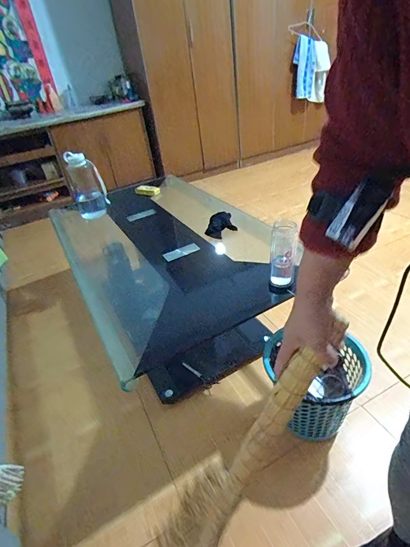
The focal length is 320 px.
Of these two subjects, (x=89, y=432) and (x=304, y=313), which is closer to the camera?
(x=304, y=313)

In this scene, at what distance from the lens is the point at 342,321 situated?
426mm

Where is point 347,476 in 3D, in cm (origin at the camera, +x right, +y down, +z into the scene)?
(38.3, 54.7, 87.0)

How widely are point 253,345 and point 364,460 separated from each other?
1.716 feet

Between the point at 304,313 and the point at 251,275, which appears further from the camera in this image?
the point at 251,275

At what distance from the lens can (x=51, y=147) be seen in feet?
8.33

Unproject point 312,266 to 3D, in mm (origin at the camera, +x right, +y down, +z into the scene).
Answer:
(138, -9, 418)

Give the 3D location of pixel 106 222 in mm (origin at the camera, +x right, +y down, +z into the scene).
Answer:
(-507, -261, 1661)

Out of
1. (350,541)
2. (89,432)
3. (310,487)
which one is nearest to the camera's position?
(350,541)

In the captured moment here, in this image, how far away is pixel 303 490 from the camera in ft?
2.87

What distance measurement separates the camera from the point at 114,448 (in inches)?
42.73

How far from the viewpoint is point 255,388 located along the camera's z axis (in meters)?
1.19

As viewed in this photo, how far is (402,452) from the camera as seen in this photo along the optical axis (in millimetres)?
494

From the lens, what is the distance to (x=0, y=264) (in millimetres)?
1693

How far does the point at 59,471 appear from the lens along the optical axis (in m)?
1.02

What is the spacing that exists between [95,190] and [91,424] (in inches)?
38.36

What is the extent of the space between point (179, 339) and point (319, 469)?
589 millimetres

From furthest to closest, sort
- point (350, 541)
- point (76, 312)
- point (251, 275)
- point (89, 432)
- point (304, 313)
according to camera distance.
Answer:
point (76, 312), point (251, 275), point (89, 432), point (350, 541), point (304, 313)

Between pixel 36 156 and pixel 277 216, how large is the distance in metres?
1.79

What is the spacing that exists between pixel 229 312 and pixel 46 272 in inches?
54.14

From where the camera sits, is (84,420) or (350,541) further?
(84,420)

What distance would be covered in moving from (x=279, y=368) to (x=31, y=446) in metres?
1.00

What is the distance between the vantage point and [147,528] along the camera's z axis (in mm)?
836
